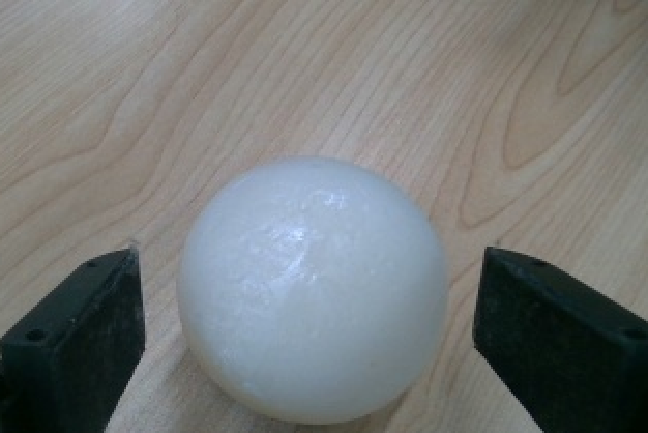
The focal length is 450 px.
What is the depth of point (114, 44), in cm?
17.0
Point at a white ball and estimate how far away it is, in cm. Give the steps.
Pixel: (313, 284)
Edge pixels: (179, 291), (446, 291)
Apparent span = 446 - 179 = 267 px
Real span: about 6.1 cm
Distance from the camera = focal length * real span / apparent span = 450 * 6.1 / 267 = 10.3 cm
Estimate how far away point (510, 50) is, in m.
0.166
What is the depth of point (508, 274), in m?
0.085
